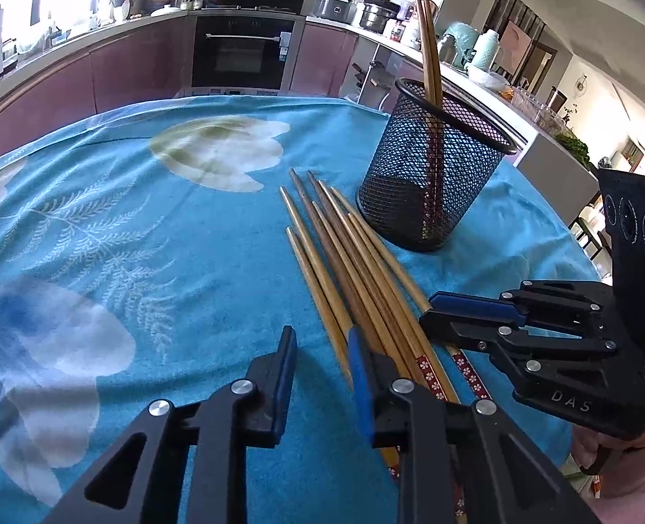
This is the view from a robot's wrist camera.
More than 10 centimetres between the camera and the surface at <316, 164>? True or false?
true

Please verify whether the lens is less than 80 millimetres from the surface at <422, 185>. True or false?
false

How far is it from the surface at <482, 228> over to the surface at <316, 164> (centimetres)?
It's about 16.8 centimetres.

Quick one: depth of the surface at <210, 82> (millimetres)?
1785 millimetres from the camera.

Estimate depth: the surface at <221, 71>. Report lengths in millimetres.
1729 millimetres.

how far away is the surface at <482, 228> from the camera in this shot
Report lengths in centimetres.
About 23.6 centimetres from the camera.

